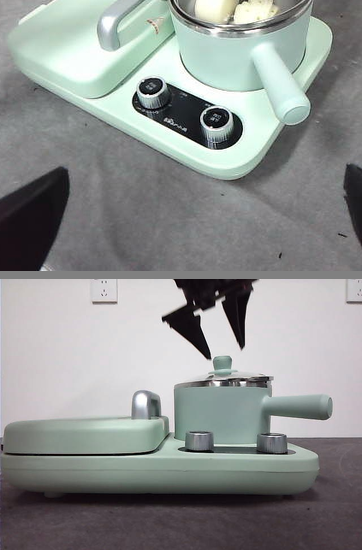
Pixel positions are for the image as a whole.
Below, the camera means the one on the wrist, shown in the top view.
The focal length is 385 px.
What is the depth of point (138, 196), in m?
0.414
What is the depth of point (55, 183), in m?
0.113
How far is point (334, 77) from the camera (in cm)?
50.0
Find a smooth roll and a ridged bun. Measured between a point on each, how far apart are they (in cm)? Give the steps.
Smooth roll: pixel (216, 0), depth: about 43.6 cm
Ridged bun: pixel (255, 10), depth: about 41.8 cm
Offset in the image plane: about 4.5 cm
Depth offset = 43.6 - 41.8 = 1.8 cm
Distance = sqrt(offset in the image plane^2 + depth offset^2) = sqrt(4.5^2 + 1.8^2) = 4.8 cm
